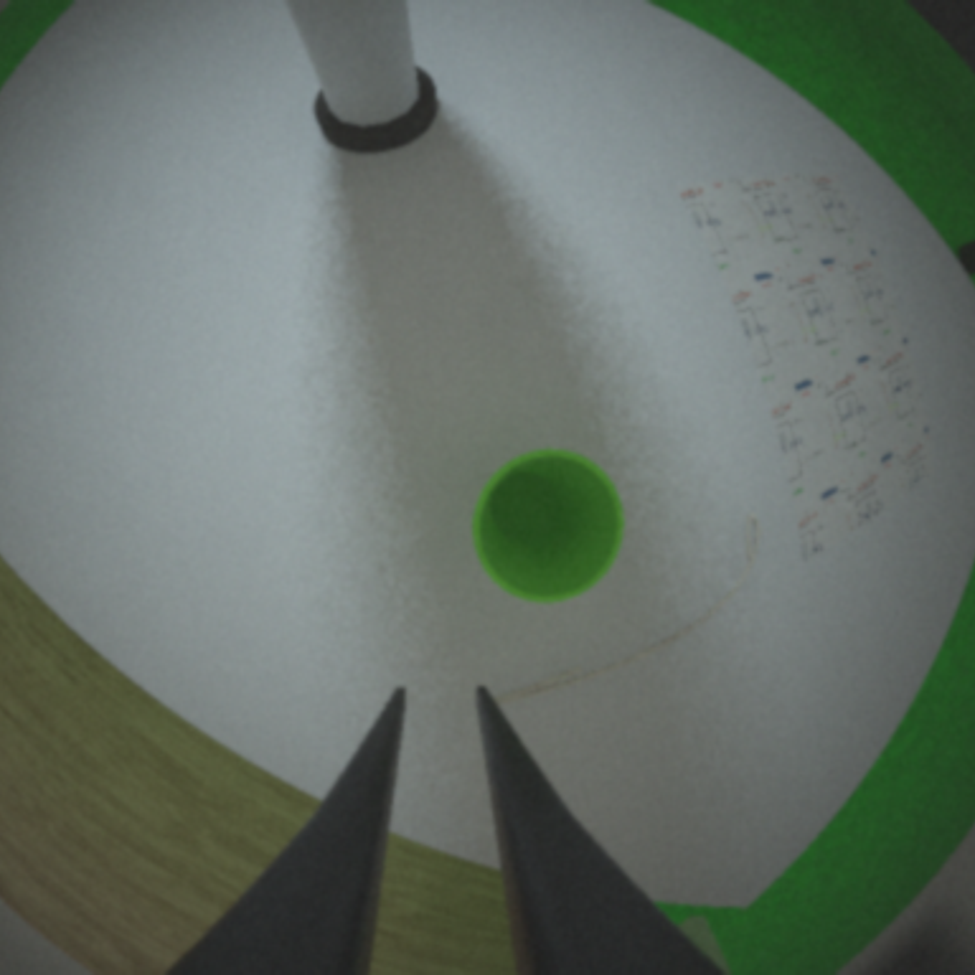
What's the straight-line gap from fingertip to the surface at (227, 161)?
15.1 inches.
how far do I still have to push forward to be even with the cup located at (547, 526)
5.9 inches.
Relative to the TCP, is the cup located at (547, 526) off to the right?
Yes.
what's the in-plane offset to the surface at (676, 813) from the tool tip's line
Right: 8.1 inches and down: 8.8 inches.
